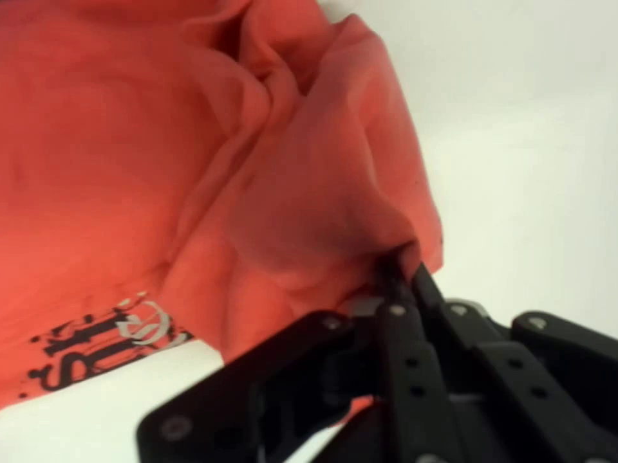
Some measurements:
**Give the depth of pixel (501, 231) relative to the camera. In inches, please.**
10.7 in

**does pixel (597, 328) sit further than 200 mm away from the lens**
Yes

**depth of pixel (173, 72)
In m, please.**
0.202 m

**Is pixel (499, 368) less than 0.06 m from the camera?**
No

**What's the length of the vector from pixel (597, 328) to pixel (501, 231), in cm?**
11.4 cm

